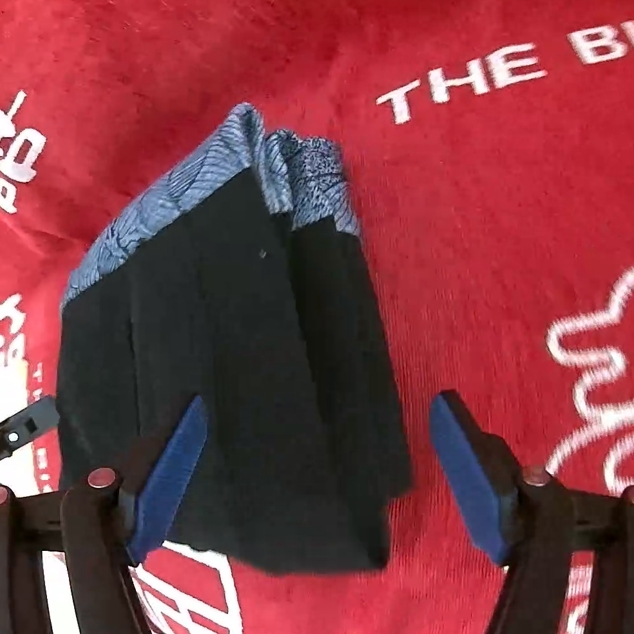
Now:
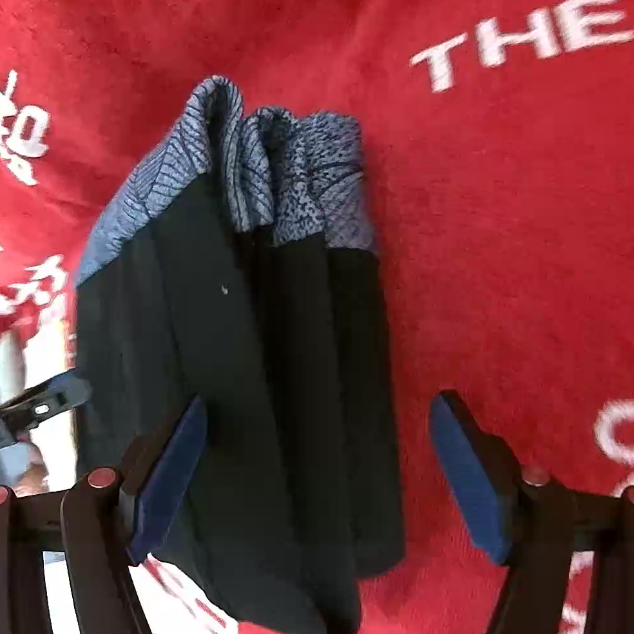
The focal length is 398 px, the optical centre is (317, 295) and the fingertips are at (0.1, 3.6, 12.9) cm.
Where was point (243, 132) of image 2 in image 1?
[268, 145]
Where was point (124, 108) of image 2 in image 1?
[119, 139]
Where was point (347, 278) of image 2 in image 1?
[348, 254]
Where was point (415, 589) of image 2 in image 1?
[425, 526]
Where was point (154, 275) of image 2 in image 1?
[185, 259]
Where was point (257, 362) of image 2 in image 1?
[295, 320]
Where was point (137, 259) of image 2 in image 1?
[162, 251]
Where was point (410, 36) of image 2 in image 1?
[375, 82]
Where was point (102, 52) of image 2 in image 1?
[113, 81]
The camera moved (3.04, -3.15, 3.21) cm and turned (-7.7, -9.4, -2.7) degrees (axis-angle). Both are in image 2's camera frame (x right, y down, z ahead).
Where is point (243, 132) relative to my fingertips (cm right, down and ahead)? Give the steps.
Same point in image 1: (268, 145)
Lens distortion: large, but it has little effect on this depth
Corrected for the turn = (268, 145) rotated by (7.7, 9.4, 2.7) degrees = (341, 80)
Disparity in x = 341 - 243 = 98 px
Pixels from centre = 341 - 317 = 24 px
Depth = (focal length * move right - pixels from centre * move ahead) / disparity = (398 * 3.04 - 24 * 3.21) / 98 = (1209.92 - 77.04) / 98 = 1132.88 / 98 = 11.6 cm
Right of the camera ≈ -2.3 cm
Down from the camera ≈ -5.1 cm
From the fingertips = (right, down, depth) - fingertips = (-2.3, -5.1, 11.6) - (0.1, 3.6, 12.9) = (-2.4, -8.7, -1.3) cm
Would closing now pinch that exact spot? no
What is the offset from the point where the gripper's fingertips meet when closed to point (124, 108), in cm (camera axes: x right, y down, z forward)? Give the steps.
Same point in image 1: (119, 139)
Lens distortion: large, but it has little effect on this depth
Corrected for the turn = (119, 139) rotated by (7.7, 9.4, 2.7) degrees = (194, 78)
Disparity in x = 194 - 124 = 70 px
Pixels from centre = 194 - 317 = -123 px
Depth = (focal length * move right - pixels from centre * move ahead) / disparity = (398 * 3.04 - (-123) * 3.21) / 70 = (1209.92 - (-394.83)) / 70 = 1604.75 / 70 = 22.9 cm
Right of the camera ≈ -13.3 cm
Down from the camera ≈ -12.9 cm
From the fingertips = (right, down, depth) - fingertips = (-13.3, -12.9, 22.9) - (0.1, 3.6, 12.9) = (-13.4, -16.5, 10.0) cm
Would closing now pinch that exact spot? no
